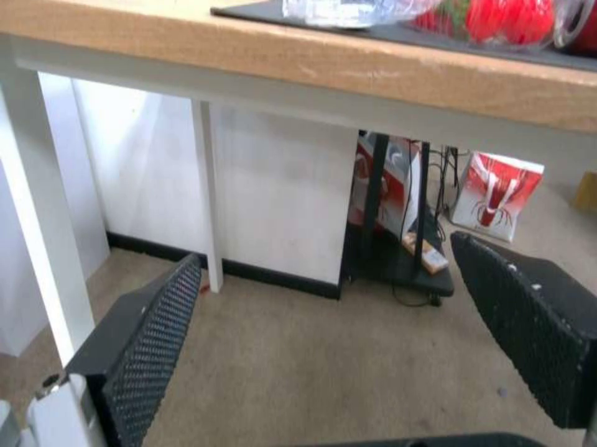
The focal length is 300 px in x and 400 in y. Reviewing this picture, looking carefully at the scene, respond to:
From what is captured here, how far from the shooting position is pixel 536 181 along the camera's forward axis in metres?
1.38

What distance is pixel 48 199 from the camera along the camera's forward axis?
0.40 metres

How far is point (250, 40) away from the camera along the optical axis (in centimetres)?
18.8

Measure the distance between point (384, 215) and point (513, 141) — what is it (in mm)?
1043

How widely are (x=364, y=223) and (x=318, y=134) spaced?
1.152 ft

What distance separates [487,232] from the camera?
151.9 cm

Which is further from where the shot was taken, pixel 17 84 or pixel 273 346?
pixel 273 346

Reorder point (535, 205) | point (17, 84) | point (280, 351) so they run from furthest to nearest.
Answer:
1. point (535, 205)
2. point (280, 351)
3. point (17, 84)

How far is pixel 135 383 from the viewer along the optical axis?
80 mm

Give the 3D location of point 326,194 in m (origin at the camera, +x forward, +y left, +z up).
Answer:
(0.959, -0.085, 0.087)

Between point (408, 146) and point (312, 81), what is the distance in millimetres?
1063

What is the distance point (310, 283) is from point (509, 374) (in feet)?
2.24

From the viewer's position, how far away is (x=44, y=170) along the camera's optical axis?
390 mm

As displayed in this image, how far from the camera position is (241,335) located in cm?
96.0

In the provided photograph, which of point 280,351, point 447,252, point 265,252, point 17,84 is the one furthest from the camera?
point 447,252

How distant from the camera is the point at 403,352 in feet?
3.22

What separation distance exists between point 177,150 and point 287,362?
0.62 m

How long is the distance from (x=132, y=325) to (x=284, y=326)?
37.32 inches

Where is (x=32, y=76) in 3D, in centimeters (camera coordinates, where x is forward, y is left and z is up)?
(35.0, 31.8, 13.9)

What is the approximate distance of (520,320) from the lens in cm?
8.1

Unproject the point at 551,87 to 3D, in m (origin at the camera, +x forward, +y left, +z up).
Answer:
(0.168, -0.142, 0.061)

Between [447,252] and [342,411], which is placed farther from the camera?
[447,252]

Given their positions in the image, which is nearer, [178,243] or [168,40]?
[168,40]
